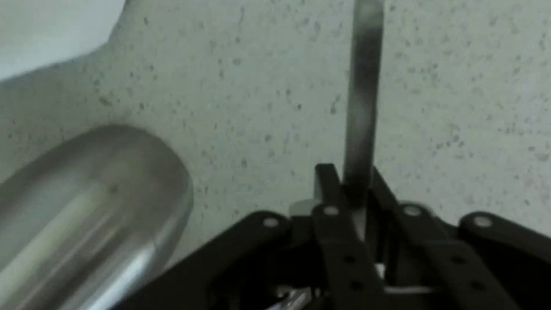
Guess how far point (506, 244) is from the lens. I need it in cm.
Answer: Approximately 11.2 cm.
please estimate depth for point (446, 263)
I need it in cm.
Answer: Approximately 9.7 cm.
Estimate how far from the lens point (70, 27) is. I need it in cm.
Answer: Approximately 15.9 cm.
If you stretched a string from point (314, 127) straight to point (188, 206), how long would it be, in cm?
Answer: Approximately 8.7 cm.
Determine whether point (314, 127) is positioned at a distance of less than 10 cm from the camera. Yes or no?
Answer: No.
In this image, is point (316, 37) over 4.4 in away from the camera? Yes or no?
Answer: Yes.
